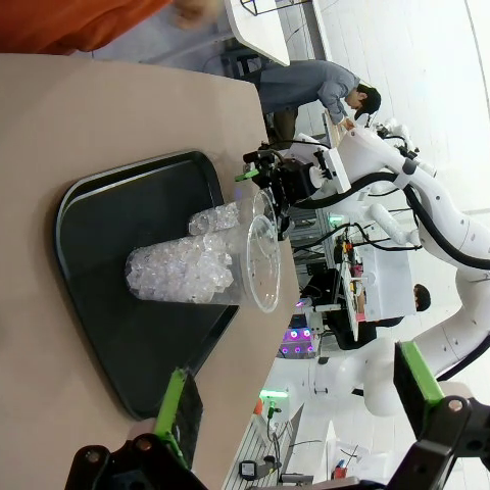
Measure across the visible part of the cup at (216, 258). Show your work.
Actual size: about 15.4 cm
Endpoints: (135, 250), (278, 265)
Size in pixels = sqrt((278 - 135)^2 + (265 - 250)^2) = 144 px
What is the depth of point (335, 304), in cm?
282.1
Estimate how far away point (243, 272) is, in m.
0.316
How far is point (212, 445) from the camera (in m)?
0.504
